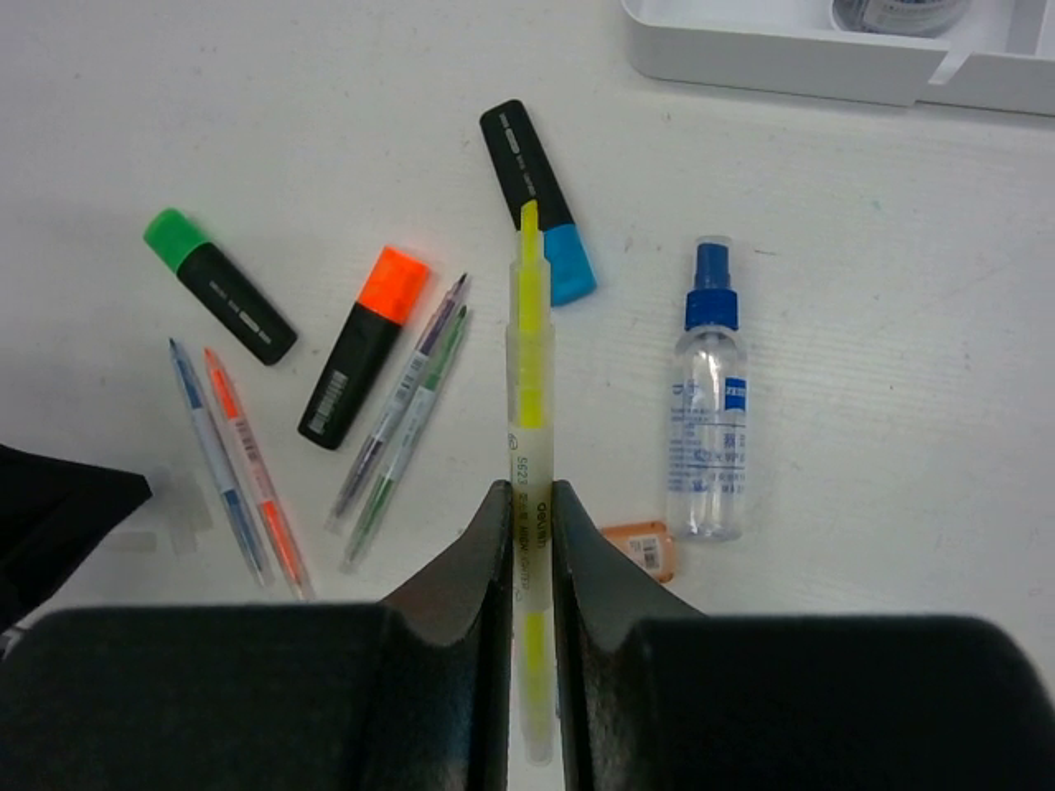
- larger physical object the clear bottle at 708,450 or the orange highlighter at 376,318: the clear bottle
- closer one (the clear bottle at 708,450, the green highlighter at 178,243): the clear bottle
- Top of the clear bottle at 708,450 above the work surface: 3 cm
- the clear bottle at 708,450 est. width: 3 cm
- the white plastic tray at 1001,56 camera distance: 25 cm
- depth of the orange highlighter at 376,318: 32 cm
